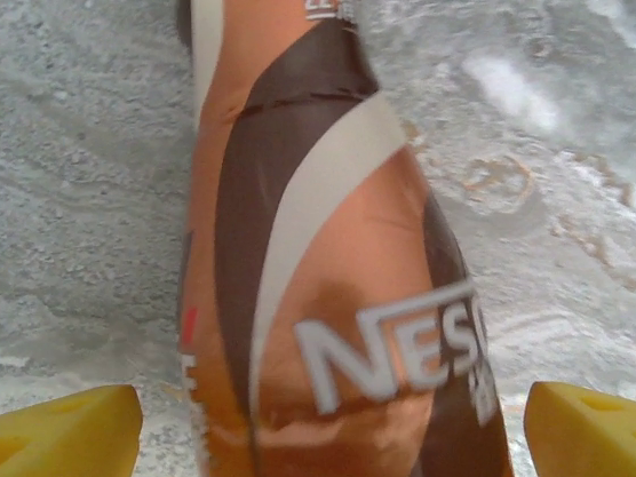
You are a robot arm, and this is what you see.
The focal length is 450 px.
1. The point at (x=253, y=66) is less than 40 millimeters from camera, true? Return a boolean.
false
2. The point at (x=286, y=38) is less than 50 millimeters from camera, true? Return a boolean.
false
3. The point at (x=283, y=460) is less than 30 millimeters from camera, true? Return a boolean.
false
